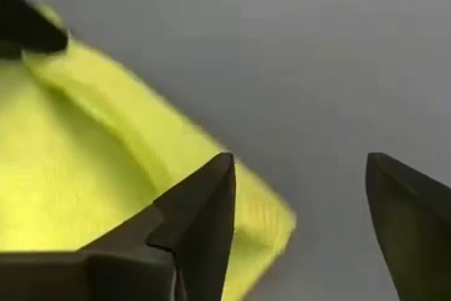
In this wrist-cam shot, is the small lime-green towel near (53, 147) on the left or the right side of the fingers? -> Left
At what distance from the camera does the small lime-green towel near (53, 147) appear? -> 17.1 cm
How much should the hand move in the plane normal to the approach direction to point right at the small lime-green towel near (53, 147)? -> Left: 10.2 cm / down: 2.1 cm
